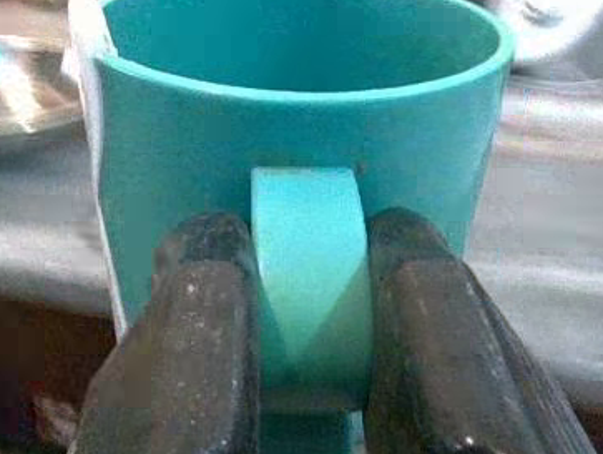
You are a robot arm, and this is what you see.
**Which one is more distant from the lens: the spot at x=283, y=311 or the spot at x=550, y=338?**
the spot at x=550, y=338

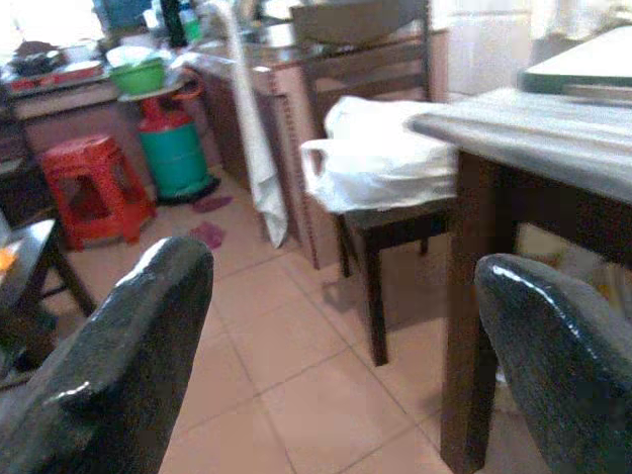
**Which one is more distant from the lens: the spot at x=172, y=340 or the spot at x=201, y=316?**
the spot at x=201, y=316

